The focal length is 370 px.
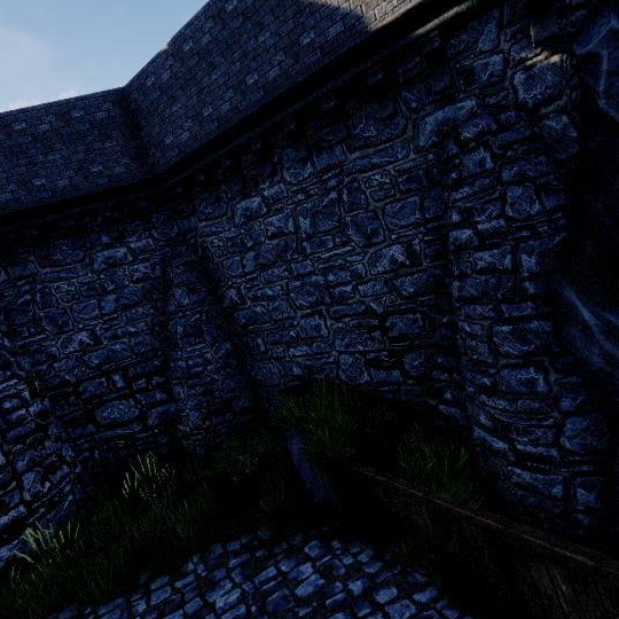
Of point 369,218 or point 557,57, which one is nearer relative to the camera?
point 557,57

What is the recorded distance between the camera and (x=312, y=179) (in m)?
8.21

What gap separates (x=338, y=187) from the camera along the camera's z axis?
313 inches

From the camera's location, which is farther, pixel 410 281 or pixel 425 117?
pixel 410 281

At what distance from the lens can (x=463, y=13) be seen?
572cm

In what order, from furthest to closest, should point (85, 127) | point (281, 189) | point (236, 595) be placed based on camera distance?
point (85, 127) > point (281, 189) > point (236, 595)

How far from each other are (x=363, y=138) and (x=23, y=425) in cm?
986

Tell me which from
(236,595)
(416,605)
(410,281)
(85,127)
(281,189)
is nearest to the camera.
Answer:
(416,605)

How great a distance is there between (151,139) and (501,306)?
9.53 meters

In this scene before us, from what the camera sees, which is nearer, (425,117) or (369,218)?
(425,117)

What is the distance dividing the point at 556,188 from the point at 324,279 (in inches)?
184

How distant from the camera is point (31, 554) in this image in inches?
303

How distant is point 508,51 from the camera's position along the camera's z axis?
5882 mm

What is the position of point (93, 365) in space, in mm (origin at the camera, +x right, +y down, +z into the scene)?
(-6499, 1662, 10810)

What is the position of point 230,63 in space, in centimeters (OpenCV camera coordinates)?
(-173, -541, 794)

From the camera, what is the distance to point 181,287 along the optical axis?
10.6 meters

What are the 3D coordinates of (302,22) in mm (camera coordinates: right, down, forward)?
(-144, -5462, 6912)

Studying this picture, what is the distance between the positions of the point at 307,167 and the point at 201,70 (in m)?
3.46

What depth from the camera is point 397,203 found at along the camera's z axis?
7.39 metres

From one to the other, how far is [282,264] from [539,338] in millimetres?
5746

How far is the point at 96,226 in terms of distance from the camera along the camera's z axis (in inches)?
414

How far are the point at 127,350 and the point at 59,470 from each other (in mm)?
3519

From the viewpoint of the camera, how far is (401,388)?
8.44 metres
